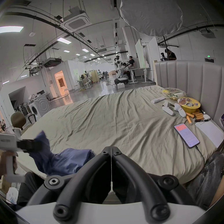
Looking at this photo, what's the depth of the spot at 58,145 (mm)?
The spot at 58,145 has a depth from the camera of 428 mm.
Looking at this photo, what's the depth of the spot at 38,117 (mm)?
The spot at 38,117 has a depth from the camera of 2075 mm.
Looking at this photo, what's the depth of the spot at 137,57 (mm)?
The spot at 137,57 has a depth from the camera of 4647 mm.
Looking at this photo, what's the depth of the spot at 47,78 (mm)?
The spot at 47,78 has a depth from the camera of 5546 mm.
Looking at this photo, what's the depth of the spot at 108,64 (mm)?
The spot at 108,64 has a depth from the camera of 6534 mm.
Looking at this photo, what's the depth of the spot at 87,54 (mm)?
The spot at 87,54 has a depth from the camera of 6258 mm.
